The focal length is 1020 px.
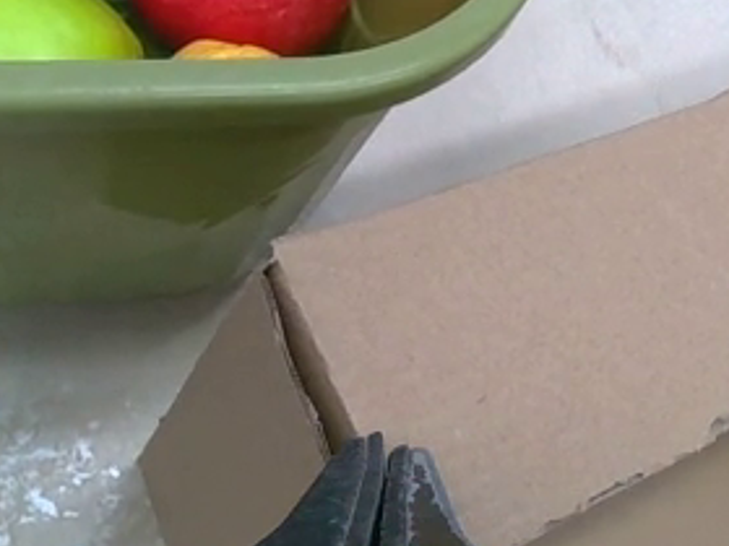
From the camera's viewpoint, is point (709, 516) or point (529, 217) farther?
point (709, 516)

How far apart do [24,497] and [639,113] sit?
29.1 cm

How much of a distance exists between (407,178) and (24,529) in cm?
18.3

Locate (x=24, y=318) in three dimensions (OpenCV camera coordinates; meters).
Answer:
(-0.106, 0.015, 0.327)

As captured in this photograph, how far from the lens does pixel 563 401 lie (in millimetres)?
161

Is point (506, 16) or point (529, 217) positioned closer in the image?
point (529, 217)

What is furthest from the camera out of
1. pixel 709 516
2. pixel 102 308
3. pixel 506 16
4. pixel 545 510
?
pixel 709 516

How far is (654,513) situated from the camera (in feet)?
1.196

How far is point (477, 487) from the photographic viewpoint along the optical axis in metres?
0.151

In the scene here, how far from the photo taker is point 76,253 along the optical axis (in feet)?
0.890

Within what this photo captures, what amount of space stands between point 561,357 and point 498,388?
1.3 centimetres

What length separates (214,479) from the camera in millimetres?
220

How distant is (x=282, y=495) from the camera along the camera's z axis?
0.186 meters

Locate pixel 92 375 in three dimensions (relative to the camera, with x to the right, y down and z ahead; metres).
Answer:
(-0.085, 0.033, 0.327)

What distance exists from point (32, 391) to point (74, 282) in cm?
4.5

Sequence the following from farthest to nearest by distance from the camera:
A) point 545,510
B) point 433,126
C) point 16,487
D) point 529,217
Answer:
point 433,126
point 16,487
point 529,217
point 545,510

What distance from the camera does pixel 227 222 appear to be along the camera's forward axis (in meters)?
0.268

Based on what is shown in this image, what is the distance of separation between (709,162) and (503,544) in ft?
0.291

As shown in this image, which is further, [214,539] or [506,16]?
[214,539]

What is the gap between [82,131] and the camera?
188 mm

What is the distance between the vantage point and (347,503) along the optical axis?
115 millimetres

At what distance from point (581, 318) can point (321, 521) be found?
0.247 ft

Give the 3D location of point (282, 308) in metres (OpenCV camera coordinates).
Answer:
(-0.013, 0.006, 0.162)
